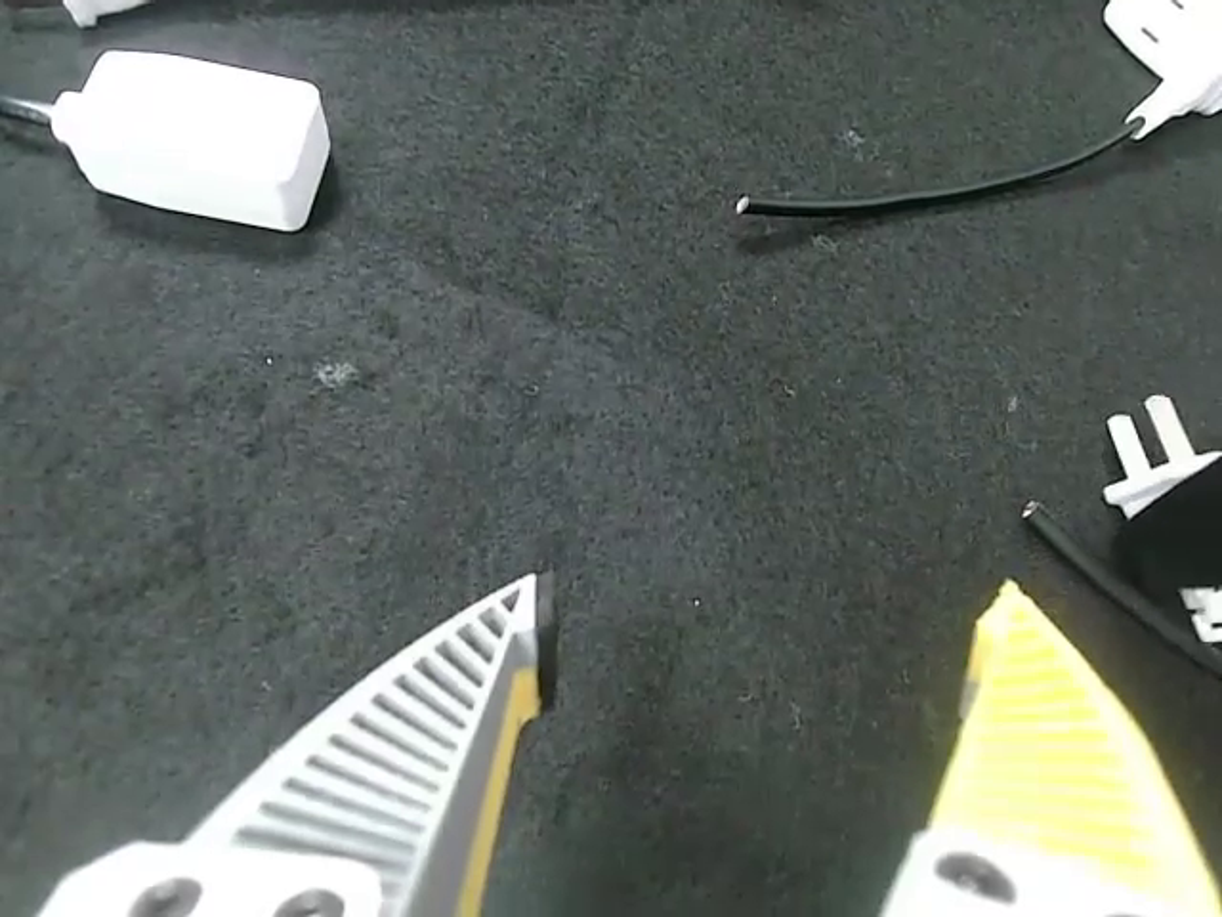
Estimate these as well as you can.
If you flipped this picture across its vertical axis, on which side of the white pronged plug would the white rectangular outlet block located at 193,140 be: right or left? -> Right
Someone facing the camera is told to glance toward the white pronged plug. With 12 o'clock straight ahead, should they glance nearer 3 o'clock or 9 o'clock? -> 9 o'clock
Scanning the photo from top to bottom, do you reach the white rectangular outlet block located at 193,140 after the white pronged plug? -> No
Trimming the picture strip by strip from its top, does the white pronged plug survive longer than the white rectangular outlet block located at 193,140? -> Yes
From which side should air be blown at the white rectangular outlet block located at 193,140 to move it toward the photo's middle, left or right? -> Left
